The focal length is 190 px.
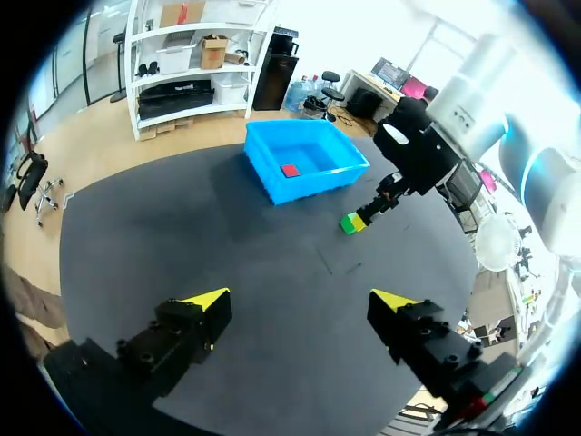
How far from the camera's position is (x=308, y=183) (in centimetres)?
32.4

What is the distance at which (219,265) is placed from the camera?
0.25 meters

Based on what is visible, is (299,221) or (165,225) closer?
(165,225)

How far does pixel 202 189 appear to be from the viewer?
305 mm

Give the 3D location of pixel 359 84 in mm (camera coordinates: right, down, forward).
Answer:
(892, -2031, 2166)

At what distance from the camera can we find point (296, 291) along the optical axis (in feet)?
0.89

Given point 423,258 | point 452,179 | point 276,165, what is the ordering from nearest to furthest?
point 276,165
point 423,258
point 452,179

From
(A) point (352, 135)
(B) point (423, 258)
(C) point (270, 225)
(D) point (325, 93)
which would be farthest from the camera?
(A) point (352, 135)

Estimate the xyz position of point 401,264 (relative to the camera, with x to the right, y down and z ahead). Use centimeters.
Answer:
(22.2, 9.2, 36.6)

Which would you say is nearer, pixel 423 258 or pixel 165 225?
pixel 165 225

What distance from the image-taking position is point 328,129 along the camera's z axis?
44.1 centimetres

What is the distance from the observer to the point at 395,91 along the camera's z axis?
76.66 inches

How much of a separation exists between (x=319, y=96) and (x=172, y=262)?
2.37 meters

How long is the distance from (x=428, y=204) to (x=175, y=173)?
0.73 m

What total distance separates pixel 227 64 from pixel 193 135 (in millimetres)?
675

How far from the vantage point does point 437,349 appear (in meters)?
0.04

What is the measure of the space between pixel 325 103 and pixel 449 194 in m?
1.72

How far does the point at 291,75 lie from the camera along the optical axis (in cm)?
155.2

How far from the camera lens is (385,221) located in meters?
0.42

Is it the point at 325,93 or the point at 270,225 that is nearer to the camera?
the point at 270,225

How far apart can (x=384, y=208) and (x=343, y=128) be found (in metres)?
2.27

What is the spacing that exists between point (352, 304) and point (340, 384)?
13.8 centimetres

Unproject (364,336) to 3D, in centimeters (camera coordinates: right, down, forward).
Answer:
(10.7, 18.8, 26.1)
